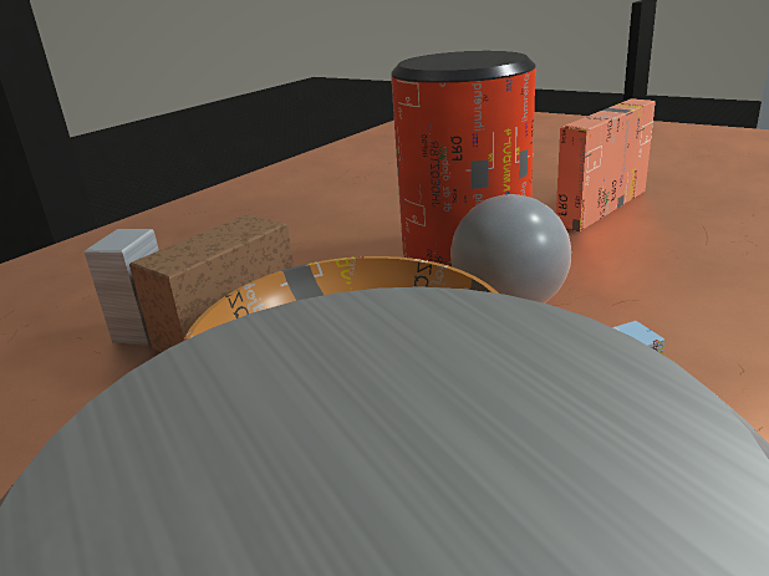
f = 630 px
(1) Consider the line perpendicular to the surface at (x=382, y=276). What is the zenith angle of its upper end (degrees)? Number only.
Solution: 61
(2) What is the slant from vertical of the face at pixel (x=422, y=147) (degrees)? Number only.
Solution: 0
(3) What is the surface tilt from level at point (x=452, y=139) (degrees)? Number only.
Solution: 90
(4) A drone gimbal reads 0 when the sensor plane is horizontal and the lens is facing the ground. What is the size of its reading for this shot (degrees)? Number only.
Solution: 63
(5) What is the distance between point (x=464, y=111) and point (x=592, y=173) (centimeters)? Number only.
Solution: 12.1
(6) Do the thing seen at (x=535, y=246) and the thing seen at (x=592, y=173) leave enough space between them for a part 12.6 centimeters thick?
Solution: No.
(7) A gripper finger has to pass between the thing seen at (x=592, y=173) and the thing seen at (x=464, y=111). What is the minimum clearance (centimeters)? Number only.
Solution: 3.2
